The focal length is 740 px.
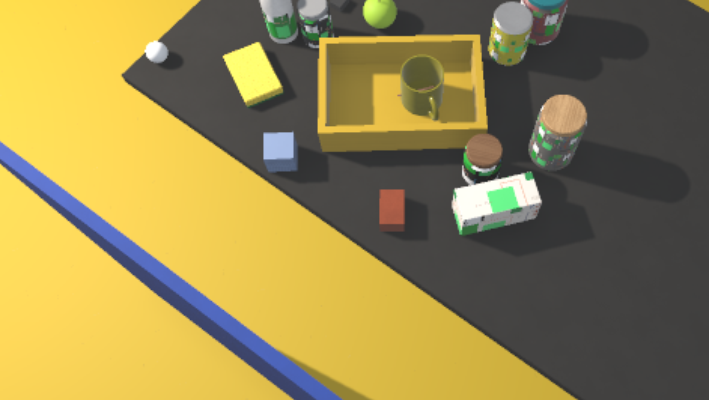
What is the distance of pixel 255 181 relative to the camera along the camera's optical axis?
2251 mm

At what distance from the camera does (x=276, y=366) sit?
3.329ft

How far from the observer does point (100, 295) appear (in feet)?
7.05

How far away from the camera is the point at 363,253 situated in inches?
84.18

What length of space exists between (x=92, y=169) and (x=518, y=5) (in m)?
1.45

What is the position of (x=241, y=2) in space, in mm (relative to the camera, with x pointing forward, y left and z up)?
(1536, 223, 397)

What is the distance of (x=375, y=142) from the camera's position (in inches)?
53.32

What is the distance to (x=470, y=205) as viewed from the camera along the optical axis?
49.11 inches

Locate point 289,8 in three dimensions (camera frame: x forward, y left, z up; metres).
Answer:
(1.414, 0.118, 0.358)

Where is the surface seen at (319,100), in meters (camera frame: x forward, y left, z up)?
(1.349, 0.060, 0.179)

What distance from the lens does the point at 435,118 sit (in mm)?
1345

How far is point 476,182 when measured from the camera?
1318 millimetres

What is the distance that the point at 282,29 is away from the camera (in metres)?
1.45
